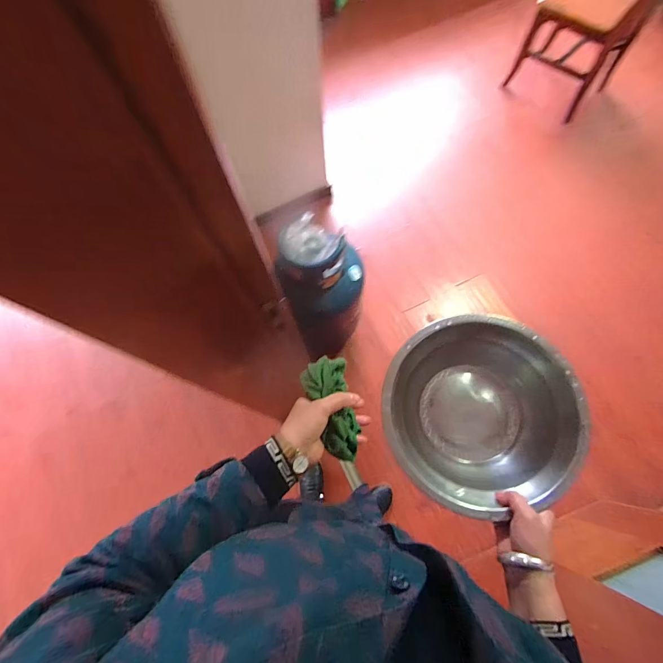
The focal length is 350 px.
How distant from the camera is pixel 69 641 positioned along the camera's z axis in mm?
205

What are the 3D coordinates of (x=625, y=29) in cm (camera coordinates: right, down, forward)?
(104.2, -107.0, 123.3)

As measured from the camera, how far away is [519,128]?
1.598 meters

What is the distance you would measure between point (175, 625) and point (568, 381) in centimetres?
52.5

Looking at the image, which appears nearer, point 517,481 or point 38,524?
point 517,481

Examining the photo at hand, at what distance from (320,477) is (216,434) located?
0.453m

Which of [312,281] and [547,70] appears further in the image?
[547,70]

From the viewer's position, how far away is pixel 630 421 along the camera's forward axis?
128.1 centimetres

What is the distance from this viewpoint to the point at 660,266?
1.378m

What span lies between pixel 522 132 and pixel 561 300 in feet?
2.609

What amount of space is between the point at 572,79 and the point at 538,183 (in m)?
0.398

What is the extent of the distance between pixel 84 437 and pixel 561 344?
1.948 m

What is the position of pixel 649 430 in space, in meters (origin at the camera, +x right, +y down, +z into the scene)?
(1.128, 0.351, 1.233)

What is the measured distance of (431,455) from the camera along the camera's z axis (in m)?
0.521

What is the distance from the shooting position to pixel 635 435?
4.124 ft

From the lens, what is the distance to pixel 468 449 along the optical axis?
21.01 inches

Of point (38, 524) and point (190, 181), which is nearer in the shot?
point (190, 181)

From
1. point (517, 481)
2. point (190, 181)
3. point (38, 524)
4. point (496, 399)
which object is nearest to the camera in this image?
point (190, 181)

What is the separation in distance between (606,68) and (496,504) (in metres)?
1.885

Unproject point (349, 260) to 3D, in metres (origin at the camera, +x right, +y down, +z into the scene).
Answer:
(0.053, -0.208, 1.015)

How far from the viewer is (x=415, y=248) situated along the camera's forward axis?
1535 mm

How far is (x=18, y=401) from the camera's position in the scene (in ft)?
4.431

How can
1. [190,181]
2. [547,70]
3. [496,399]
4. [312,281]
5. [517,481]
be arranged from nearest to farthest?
[190,181] < [517,481] < [496,399] < [312,281] < [547,70]
